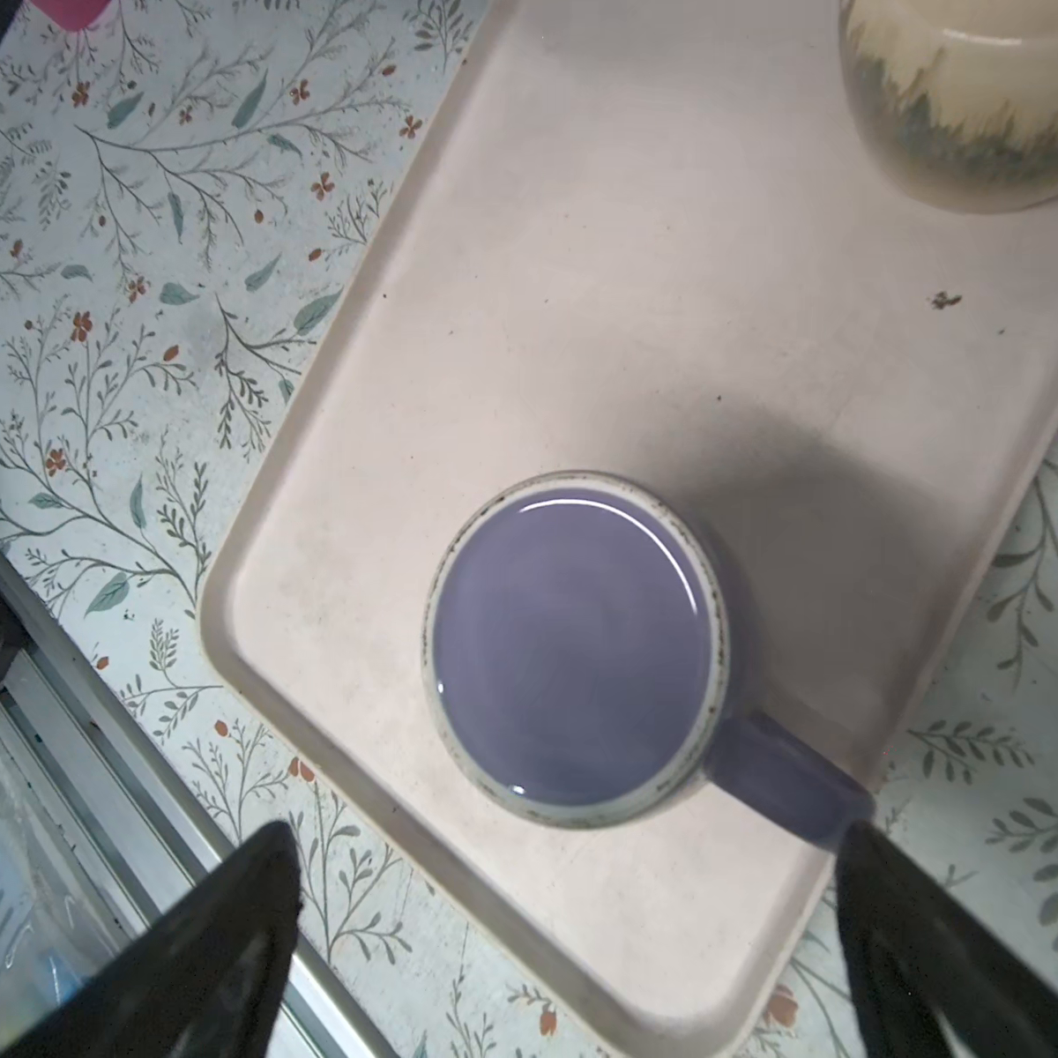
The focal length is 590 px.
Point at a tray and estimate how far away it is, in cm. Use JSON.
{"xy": [654, 273], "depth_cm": 23.1}
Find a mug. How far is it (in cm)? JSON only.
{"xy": [590, 666], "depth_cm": 12.9}
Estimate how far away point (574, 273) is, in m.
0.244
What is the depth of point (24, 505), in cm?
34.0
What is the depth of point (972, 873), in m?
0.170
